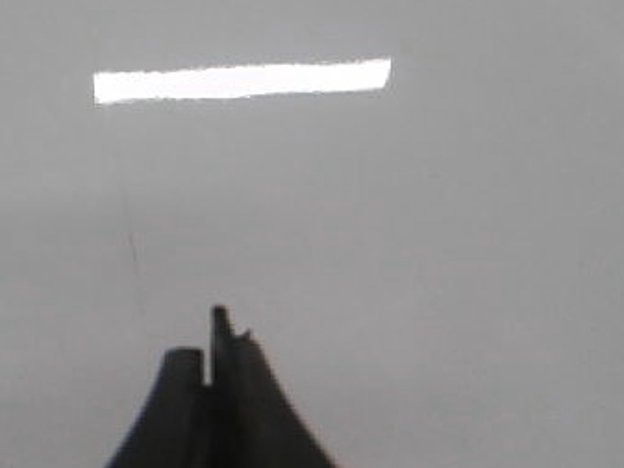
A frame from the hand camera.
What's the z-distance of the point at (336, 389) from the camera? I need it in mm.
324 millimeters.

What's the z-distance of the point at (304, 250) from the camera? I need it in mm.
319 millimeters.

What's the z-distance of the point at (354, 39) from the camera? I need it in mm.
316 millimeters.

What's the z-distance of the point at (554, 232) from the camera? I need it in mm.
330 millimeters.

